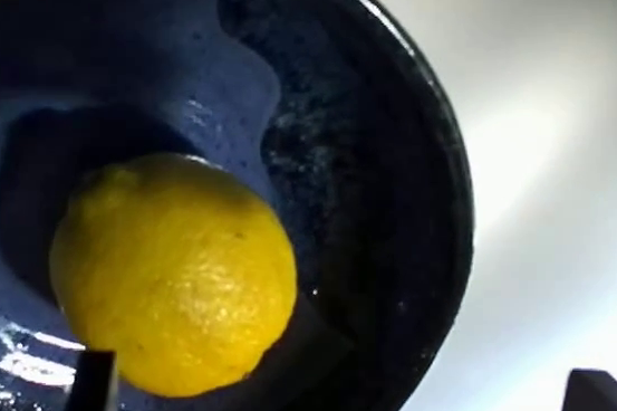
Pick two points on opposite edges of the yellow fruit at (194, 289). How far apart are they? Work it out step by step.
Physical size ≈ 6.7 cm
Edge pixels: (76, 195), (268, 348)
Size in pixels = √((268 − 76)² + (348 − 195)²) = 246 px
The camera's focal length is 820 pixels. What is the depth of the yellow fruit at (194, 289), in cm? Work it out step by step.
Depth = focal length × physical size / size in pixels = 820 × 6.7 / 246 = 22.3 cm
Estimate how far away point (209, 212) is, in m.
0.21
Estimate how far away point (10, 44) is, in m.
0.22
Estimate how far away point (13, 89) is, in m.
0.23
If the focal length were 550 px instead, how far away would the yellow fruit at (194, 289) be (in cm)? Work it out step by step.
Depth = focal length × physical size / size in pixels = 550 × 6.7 / 246 = 15.0 cm
